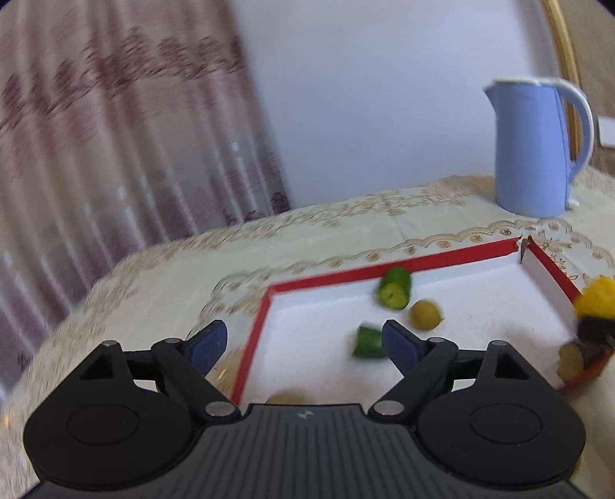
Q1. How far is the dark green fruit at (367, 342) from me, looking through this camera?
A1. 0.225 meters.

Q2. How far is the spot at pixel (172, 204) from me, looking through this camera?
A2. 0.927 meters.

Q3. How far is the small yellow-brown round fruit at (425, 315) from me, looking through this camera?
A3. 0.241 meters.

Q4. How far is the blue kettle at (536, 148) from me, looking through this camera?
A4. 0.321 meters.

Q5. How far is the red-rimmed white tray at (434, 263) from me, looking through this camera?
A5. 0.298 meters.

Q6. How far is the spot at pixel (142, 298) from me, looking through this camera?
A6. 0.454 meters.

